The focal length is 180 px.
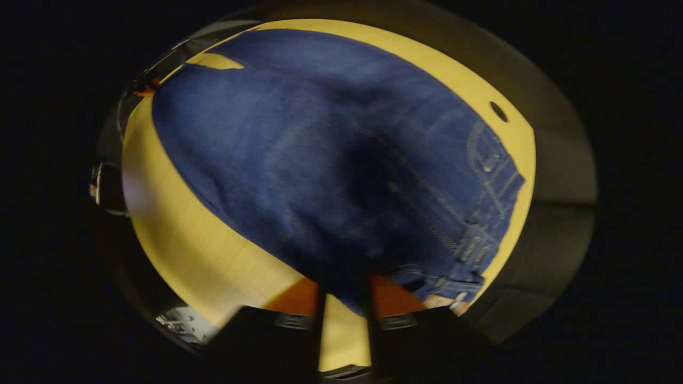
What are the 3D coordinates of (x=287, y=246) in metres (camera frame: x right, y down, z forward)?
(-0.043, 0.044, 0.124)

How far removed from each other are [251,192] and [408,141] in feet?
0.48

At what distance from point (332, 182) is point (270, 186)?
0.167 ft

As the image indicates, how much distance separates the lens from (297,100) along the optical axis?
0.453ft

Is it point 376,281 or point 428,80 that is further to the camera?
point 428,80

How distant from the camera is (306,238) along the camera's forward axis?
0.408 ft

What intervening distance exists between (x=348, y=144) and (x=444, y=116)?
4.73 inches

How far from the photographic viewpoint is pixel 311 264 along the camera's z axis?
0.400 feet

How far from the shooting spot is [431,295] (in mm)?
117

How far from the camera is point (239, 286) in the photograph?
0.13 metres

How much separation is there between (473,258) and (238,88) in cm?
33.0

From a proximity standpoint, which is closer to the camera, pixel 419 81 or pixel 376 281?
pixel 376 281

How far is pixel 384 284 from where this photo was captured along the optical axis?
10.7cm

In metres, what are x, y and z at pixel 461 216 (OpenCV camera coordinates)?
(0.110, 0.022, 0.129)

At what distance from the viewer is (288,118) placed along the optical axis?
0.442 feet

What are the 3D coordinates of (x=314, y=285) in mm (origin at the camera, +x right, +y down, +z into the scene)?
(-21, 76, 112)

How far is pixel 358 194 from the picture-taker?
132 mm

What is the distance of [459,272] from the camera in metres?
0.12

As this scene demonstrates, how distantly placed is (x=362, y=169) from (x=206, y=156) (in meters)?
0.16
